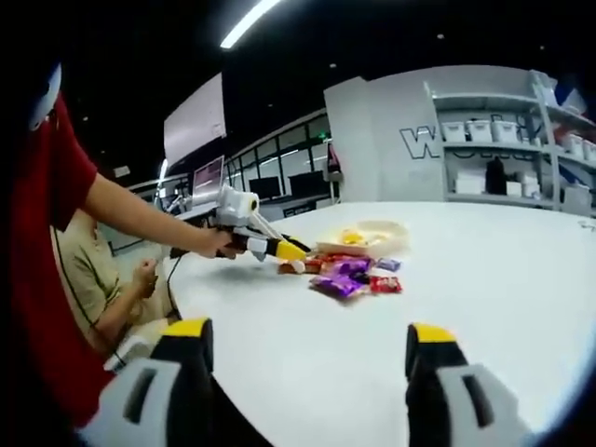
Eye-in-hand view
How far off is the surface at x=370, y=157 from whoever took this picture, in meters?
2.394 meters

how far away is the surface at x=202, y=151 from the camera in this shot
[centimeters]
78.8 centimeters

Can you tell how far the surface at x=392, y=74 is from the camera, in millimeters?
1876 millimeters

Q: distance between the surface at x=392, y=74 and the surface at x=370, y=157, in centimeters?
139.0 centimeters

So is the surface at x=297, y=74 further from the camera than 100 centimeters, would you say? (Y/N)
Y

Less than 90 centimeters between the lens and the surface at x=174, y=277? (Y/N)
Y

